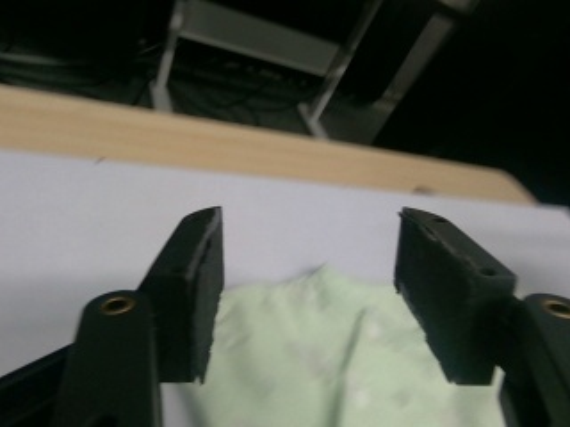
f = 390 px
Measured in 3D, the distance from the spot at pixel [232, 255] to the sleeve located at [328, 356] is 0.081m.
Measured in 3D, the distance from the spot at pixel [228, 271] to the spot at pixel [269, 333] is 0.044m.
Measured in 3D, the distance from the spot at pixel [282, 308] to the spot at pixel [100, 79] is 1.552m.
